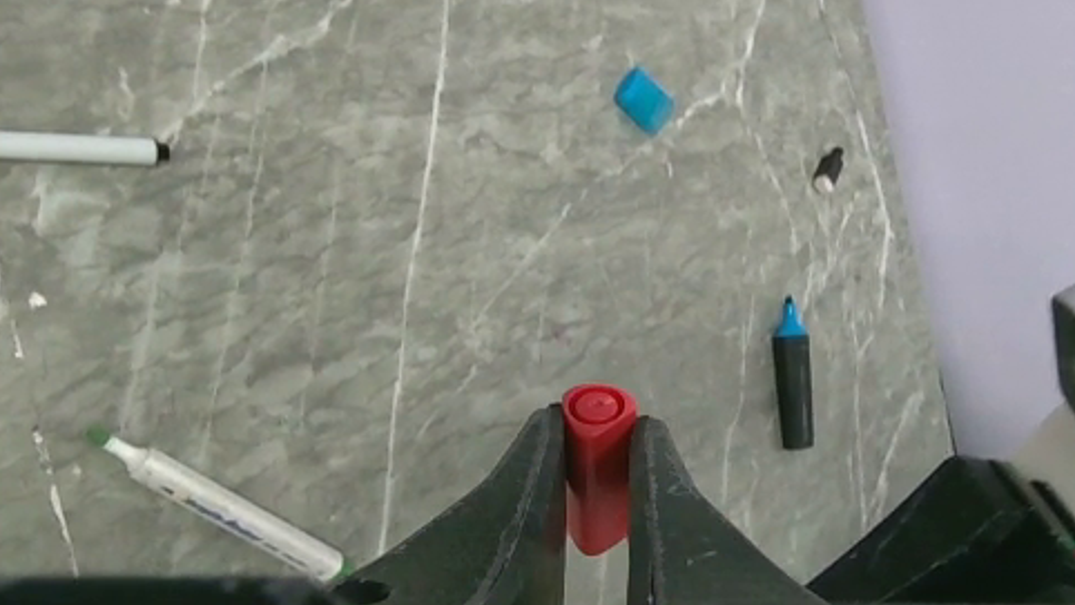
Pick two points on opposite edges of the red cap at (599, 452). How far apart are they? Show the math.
Actual span ≈ 3.0 cm
Edge pixels: (599, 385), (599, 552)
Apparent span = 552 - 385 = 167 px
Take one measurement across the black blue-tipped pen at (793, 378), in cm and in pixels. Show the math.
Actual span ≈ 9.7 cm
Edge pixels: (786, 298), (799, 447)
Apparent span = sqrt((799 - 786)^2 + (447 - 298)^2) = 150 px
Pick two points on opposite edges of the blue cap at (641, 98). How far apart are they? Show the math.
Actual span ≈ 3.3 cm
Edge pixels: (623, 80), (664, 121)
Apparent span = sqrt((664 - 623)^2 + (121 - 80)^2) = 58 px
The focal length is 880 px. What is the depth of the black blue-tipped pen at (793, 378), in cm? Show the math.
Depth = focal length * actual span / apparent span = 880 * 9.7 / 150 = 56.9 cm
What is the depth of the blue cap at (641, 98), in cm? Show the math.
Depth = focal length * actual span / apparent span = 880 * 3.3 / 58 = 50.1 cm
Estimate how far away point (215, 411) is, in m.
0.338
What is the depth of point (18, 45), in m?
0.307
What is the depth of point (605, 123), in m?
0.493
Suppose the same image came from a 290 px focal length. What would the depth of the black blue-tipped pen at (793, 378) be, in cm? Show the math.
Depth = focal length * actual span / apparent span = 290 * 9.7 / 150 = 18.8 cm
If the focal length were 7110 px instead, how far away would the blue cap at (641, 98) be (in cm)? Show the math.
Depth = focal length * actual span / apparent span = 7110 * 3.3 / 58 = 404.5 cm
